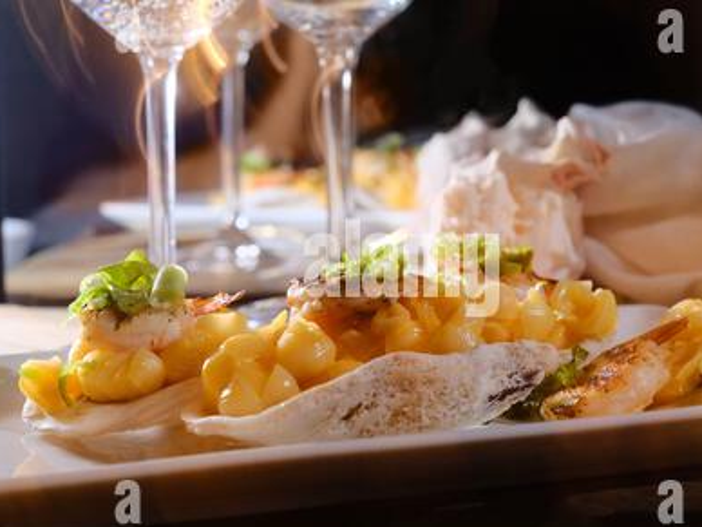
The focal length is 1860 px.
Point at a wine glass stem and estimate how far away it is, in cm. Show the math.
Pixel: (161, 153)
Edges: (160, 57), (161, 263)
Span in pixels = √((161 − 160)² + (263 − 57)²) = 206 px
True span ≈ 8.3 cm
Distance from the camera = focal length × true span ÷ span in pixels = 1860 × 8.3 ÷ 206 = 74.9 cm
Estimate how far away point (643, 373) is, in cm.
58.0
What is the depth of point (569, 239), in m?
0.814
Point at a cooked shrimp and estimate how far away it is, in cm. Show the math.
Pixel: (149, 323)
Edges: (82, 337), (241, 296)
Span in pixels = √((241 − 82)² + (337 − 296)²) = 164 px
True span ≈ 5.0 cm
Distance from the camera = focal length × true span ÷ span in pixels = 1860 × 5.0 ÷ 164 = 56.7 cm
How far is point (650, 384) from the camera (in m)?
0.580
